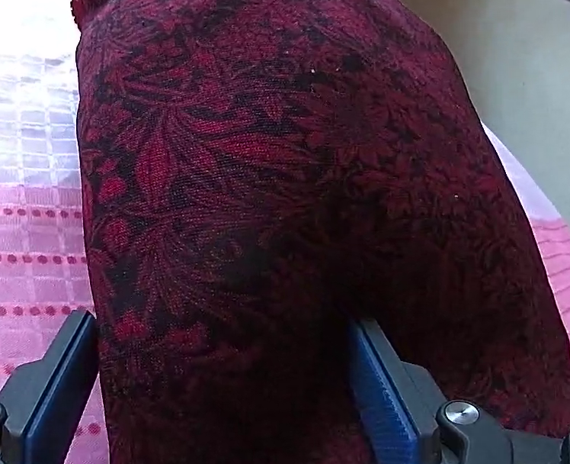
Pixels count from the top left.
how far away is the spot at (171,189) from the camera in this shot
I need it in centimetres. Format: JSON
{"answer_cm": 10.6}

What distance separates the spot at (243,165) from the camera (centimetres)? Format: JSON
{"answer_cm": 10.6}

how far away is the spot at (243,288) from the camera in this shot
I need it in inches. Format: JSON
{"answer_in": 4.0}

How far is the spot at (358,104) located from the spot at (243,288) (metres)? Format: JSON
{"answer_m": 0.056}

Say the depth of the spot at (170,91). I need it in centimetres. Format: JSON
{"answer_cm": 11.2}

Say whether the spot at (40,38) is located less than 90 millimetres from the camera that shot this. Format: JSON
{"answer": false}

